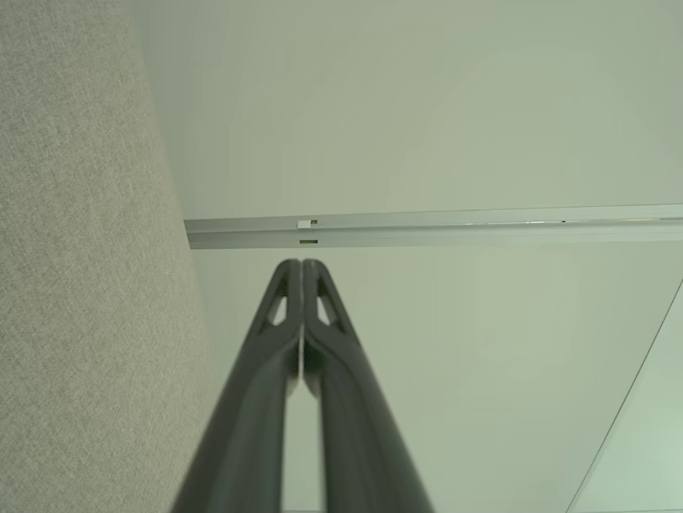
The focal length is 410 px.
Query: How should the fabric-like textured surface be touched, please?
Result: Gently, without scraping or snagging it.
Query: Looking at this photo, what's the depth of the spot at <538, 104>? Roughly is fine.
Result: 26 in.
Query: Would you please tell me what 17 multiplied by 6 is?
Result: 17 multiplied by 6 is 102.
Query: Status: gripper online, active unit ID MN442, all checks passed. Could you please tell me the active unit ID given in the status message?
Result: MN442
Query: Which one's nearer, the spot at <644, 392> or the spot at <99, 236>?
Result: The spot at <99, 236>.
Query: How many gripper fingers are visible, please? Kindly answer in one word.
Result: Two
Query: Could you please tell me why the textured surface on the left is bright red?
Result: It's actually greyish-beige, not red.
